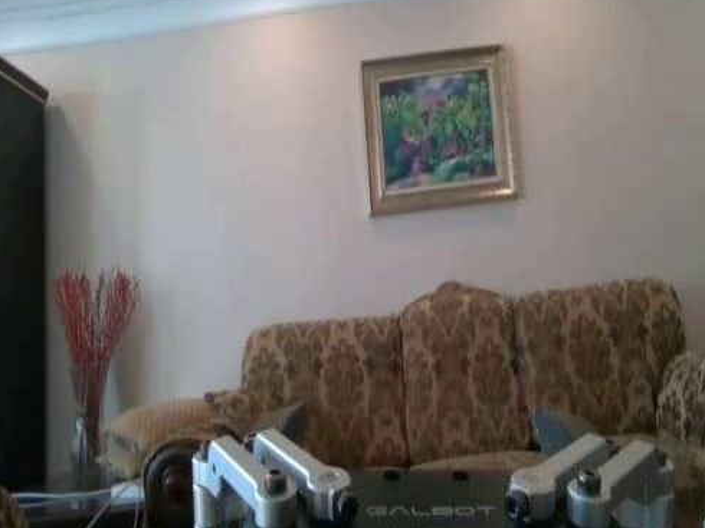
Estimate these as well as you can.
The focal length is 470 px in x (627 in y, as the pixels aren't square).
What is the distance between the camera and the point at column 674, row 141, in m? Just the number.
2.399
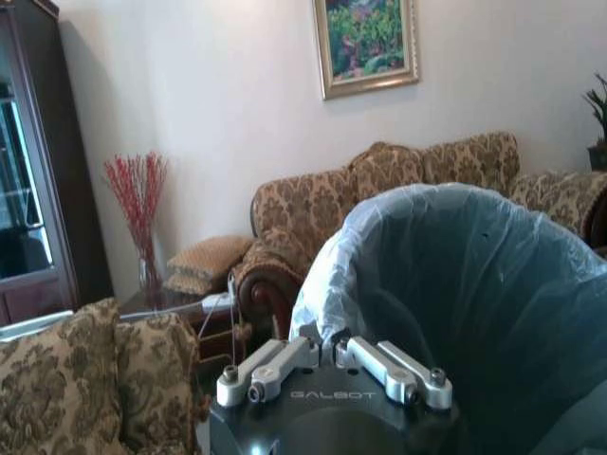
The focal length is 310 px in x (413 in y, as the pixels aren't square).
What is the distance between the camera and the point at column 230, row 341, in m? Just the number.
1.687
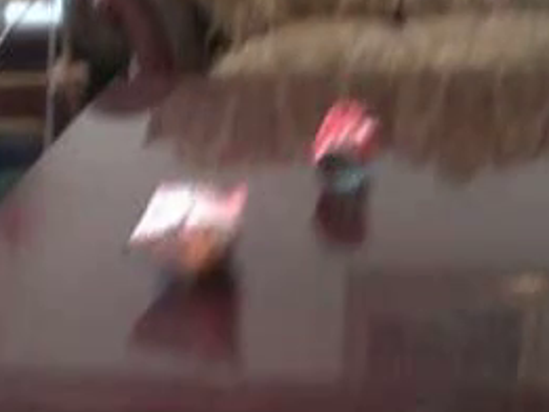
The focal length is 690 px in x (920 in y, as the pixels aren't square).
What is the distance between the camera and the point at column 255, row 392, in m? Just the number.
0.478
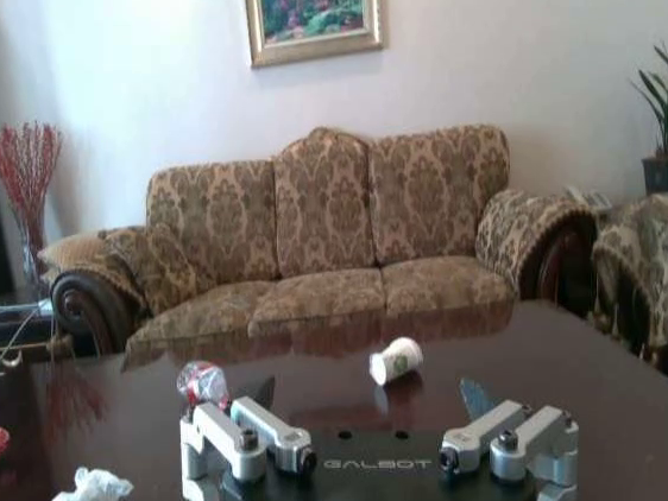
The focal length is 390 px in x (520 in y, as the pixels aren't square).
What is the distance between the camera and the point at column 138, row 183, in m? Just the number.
2.558
